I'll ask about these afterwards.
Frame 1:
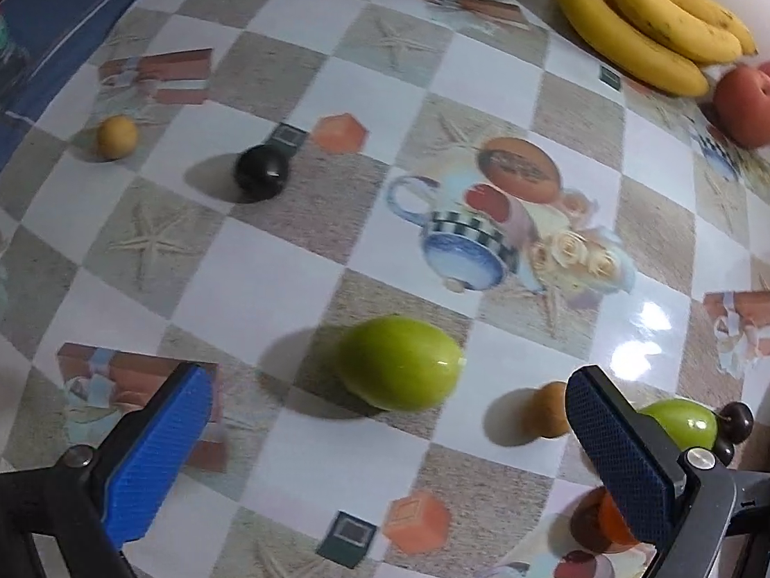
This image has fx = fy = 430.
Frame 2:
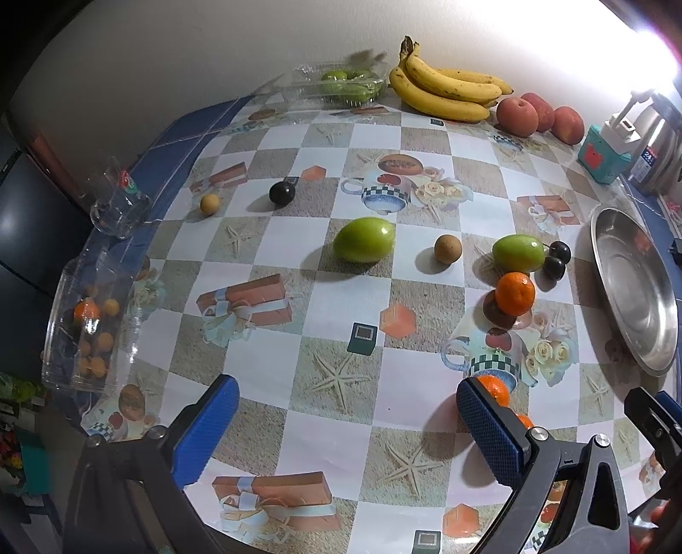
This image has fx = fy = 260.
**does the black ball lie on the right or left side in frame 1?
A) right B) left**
B

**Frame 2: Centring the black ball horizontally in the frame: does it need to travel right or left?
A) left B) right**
A

